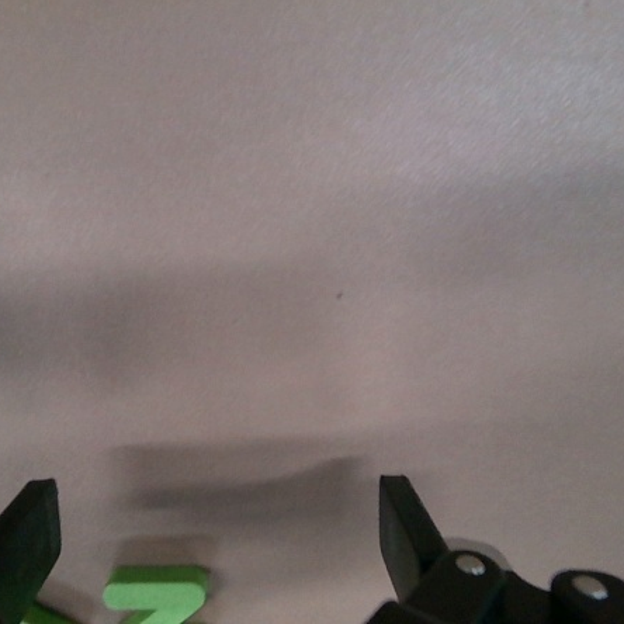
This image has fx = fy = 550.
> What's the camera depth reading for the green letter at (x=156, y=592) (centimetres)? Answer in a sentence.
Seen from the camera, the green letter at (x=156, y=592) lies at a depth of 16.5 cm.
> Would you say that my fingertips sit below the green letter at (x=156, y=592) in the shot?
No.
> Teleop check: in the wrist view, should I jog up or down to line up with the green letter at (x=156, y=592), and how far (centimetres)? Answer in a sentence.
Seen from the wrist camera, the green letter at (x=156, y=592) sits off the gripper axis vertically, at 3.3 cm down.
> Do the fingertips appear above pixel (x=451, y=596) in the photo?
Yes.
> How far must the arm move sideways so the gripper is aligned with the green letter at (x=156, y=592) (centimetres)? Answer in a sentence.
The horizontal offset in the image from the tool tip to the green letter at (x=156, y=592) is 1.9 cm to the left.
